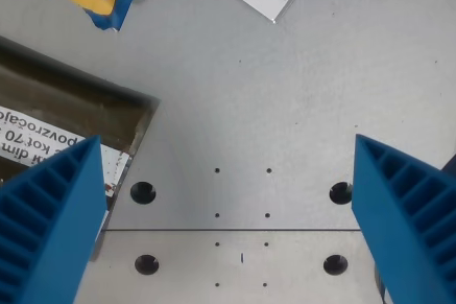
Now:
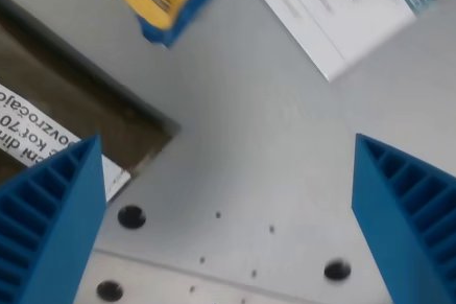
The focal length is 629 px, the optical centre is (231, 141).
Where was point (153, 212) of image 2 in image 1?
[161, 183]
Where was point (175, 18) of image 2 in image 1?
[115, 2]
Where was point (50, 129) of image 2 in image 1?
[48, 132]
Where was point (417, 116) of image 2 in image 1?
[366, 31]
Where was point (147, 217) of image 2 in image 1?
[156, 190]
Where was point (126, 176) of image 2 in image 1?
[126, 156]
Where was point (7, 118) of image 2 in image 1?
[11, 133]
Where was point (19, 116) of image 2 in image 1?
[20, 128]
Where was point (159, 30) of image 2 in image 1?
[105, 17]
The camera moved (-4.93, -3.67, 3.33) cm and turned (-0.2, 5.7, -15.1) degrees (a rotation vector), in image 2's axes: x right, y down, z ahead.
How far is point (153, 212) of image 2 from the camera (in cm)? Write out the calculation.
Same point in image 1: (161, 183)
Lens distortion: small
Without the rotation = (161, 183) rotated by (0.2, -5.7, 15.1) degrees = (89, 153)
Disparity in x = 89 - 153 = -64 px
Pixels from centre = 89 - 231 = -142 px
Depth = (focal length · move right - pixels from centre · move ahead) / disparity = (629 · (-4.93) - (-142) · 3.33) / (-64) = (-3100.97 - (-472.86)) / (-64) = -2628.11 / (-64) = 41.1 cm
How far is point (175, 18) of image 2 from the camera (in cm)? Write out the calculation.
Same point in image 1: (115, 2)
Lens distortion: small
Without the rotation = (115, 2) rotated by (0.2, -5.7, 15.1) degrees = (91, -37)
Disparity in x = 91 - 175 = -84 px
Pixels from centre = 91 - 231 = -140 px
Depth = (focal length · move right - pixels from centre · move ahead) / disparity = (629 · (-4.93) - (-140) · 3.33) / (-84) = (-3100.97 - (-466.2)) / (-84) = -2634.77 / (-84) = 31.4 cm
